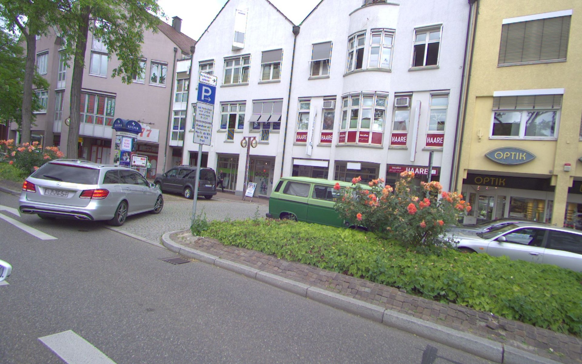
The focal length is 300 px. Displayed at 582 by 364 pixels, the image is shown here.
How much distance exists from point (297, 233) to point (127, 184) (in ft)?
16.3

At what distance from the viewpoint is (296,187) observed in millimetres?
10199

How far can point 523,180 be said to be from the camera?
50.8ft

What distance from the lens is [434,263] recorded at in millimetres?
4828

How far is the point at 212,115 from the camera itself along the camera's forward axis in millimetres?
7028

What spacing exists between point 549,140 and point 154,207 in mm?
16710

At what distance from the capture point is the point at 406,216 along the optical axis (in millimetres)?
5782

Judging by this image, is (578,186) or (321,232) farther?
(578,186)

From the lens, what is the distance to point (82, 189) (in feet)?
21.4

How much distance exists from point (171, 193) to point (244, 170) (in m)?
5.26

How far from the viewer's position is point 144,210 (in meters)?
9.28

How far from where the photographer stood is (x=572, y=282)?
14.5 ft

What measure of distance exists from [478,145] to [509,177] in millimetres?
2960

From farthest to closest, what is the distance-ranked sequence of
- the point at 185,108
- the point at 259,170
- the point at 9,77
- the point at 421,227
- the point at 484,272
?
the point at 259,170 → the point at 185,108 → the point at 9,77 → the point at 421,227 → the point at 484,272

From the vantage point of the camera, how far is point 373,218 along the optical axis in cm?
636

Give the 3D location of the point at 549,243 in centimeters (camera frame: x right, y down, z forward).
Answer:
(597, 119, 695)

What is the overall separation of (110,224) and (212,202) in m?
9.22

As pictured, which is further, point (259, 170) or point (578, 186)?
point (259, 170)

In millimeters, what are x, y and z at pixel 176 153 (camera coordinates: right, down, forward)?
(-12164, -3737, 31351)

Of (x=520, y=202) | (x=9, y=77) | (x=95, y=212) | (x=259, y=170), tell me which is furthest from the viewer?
(x=259, y=170)

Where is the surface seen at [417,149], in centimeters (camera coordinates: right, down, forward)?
(670, -207, 1605)

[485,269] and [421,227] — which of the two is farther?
[421,227]

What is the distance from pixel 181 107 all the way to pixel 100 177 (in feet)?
74.1
